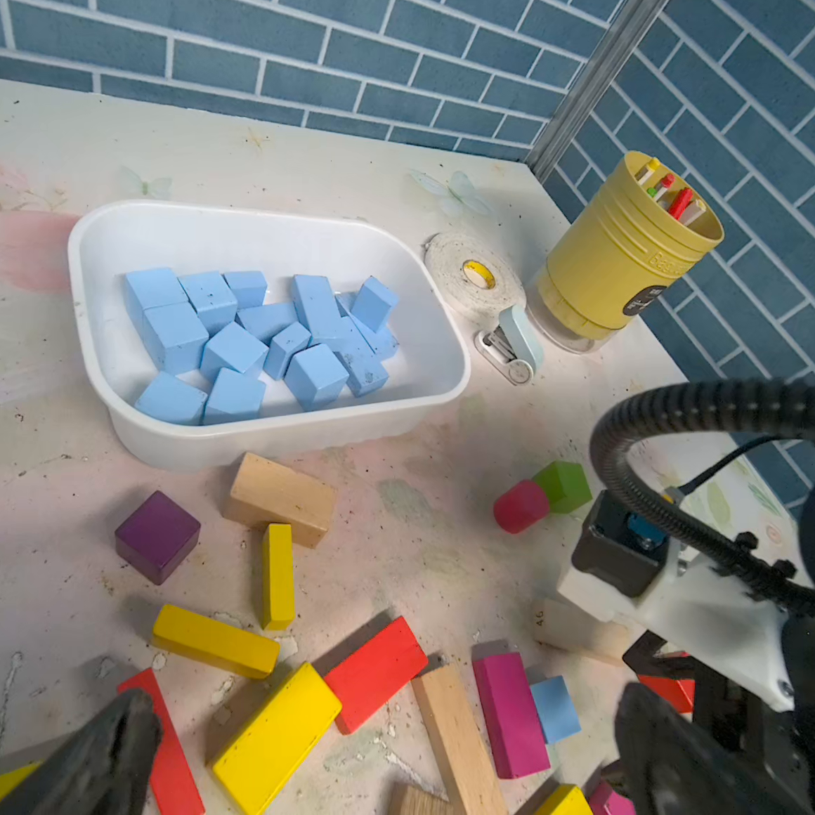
Which side should I shove the white tray near (138,233) from, right or left, so it slides out of the frame across the closer side edge?
right
Suppose the tape roll and the purple cube near (157,535) switched positions. On which side of the purple cube near (157,535) would the tape roll then be, left or right?
left
Cutting a taut straight cable from the camera to each object, which object, the purple cube near (157,535) or the tape roll, gets the longer cable?
the tape roll
To give the tape roll more sideways clearance from the wooden brick near (274,494), which way should the tape roll be slid in the image, left or right?
right
